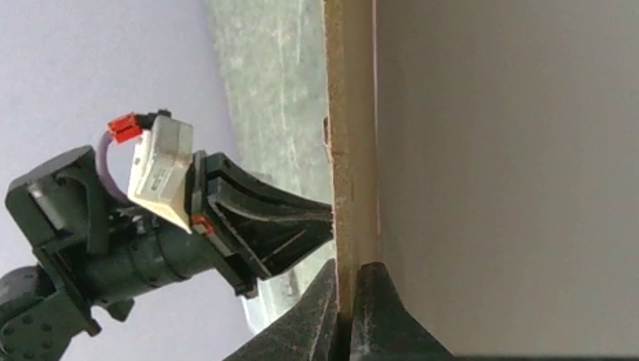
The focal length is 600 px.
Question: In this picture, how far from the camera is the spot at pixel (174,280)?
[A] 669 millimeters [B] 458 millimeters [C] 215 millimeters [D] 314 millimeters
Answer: [B] 458 millimeters

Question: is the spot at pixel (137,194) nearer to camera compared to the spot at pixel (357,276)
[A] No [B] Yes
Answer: [A] No

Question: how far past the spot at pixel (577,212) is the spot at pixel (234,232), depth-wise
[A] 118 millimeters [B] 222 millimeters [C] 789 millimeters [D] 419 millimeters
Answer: [B] 222 millimeters

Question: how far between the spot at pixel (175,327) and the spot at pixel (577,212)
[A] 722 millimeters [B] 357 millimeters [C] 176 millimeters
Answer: [A] 722 millimeters

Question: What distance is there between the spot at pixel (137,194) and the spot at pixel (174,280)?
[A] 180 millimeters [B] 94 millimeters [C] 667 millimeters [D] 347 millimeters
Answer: [B] 94 millimeters

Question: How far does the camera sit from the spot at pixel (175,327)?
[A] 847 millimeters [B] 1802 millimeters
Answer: [A] 847 millimeters

